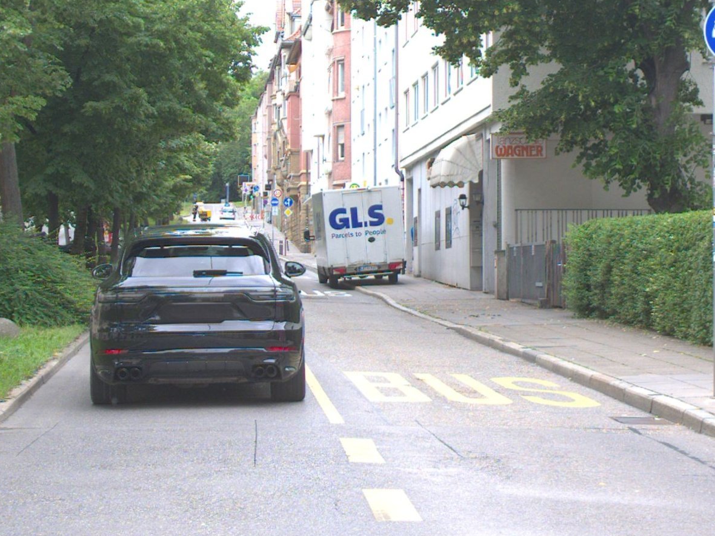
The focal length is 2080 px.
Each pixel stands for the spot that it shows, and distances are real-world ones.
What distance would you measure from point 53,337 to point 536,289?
1926cm

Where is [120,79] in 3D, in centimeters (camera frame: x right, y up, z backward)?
(-510, 406, -4465)

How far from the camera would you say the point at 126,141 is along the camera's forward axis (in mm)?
45148

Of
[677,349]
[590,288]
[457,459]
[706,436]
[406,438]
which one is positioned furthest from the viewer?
[590,288]

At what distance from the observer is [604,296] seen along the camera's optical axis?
35.6 meters

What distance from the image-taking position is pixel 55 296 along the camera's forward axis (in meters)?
29.9

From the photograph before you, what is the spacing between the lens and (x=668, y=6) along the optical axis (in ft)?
127

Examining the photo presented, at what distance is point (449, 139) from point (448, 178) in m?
1.19

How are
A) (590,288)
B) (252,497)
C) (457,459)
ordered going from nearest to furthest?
(252,497)
(457,459)
(590,288)

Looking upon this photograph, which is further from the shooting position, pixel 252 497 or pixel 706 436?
pixel 706 436

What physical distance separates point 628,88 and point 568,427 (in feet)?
73.4

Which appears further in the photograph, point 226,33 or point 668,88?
point 226,33

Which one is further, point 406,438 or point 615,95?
point 615,95

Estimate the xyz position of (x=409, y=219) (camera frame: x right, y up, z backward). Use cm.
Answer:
(144, 134, -5793)

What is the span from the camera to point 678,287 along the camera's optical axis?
96.0ft

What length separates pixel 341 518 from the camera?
451 inches

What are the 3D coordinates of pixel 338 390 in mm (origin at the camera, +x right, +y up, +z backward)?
(-196, -1253, -21389)

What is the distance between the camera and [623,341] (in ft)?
97.6

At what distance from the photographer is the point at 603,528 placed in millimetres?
11430

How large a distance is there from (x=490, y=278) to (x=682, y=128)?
42.1 feet

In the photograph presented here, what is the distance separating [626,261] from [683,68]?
709cm

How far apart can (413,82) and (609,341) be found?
46.1m

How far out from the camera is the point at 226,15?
49.9 m
